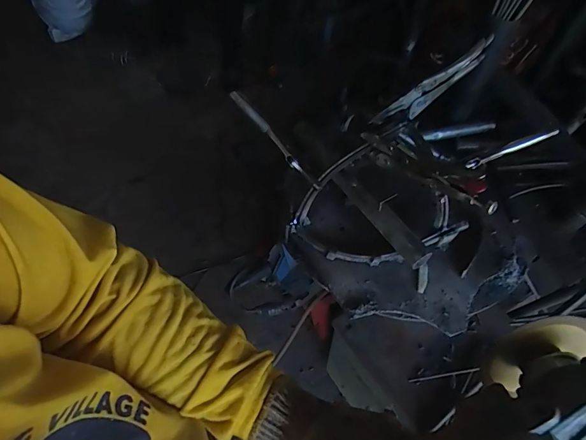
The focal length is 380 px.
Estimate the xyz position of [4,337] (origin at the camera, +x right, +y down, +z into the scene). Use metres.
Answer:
(-0.142, 0.058, 0.189)

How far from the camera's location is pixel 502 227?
1.884 ft

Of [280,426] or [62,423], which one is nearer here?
[62,423]

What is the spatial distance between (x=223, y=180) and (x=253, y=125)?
0.288m

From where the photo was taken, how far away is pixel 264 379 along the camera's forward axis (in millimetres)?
300

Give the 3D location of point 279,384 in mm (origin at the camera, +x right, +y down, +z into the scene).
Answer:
(-10, 129, 301)

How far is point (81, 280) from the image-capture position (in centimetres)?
25.6

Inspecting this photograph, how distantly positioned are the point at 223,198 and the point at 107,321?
1.516 metres

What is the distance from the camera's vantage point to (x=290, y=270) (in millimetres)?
987

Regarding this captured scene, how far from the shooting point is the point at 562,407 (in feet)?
0.706

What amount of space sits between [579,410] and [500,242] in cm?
38.4

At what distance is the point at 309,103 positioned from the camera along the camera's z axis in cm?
181.3

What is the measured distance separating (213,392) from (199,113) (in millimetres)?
1775

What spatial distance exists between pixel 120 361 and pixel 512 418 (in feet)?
0.874

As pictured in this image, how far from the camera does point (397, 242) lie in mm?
510

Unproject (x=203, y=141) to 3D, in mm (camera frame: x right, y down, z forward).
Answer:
(-421, -370, 1805)

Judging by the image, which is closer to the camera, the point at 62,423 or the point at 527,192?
the point at 62,423

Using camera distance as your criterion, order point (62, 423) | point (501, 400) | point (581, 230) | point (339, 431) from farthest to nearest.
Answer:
point (581, 230) → point (339, 431) → point (501, 400) → point (62, 423)

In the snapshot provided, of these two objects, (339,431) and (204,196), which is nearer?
(339,431)

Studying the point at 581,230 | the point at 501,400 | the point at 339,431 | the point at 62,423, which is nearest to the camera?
the point at 62,423

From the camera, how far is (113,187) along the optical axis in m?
1.700

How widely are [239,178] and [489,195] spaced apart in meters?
1.267

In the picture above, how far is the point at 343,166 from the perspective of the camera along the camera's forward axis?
504 mm
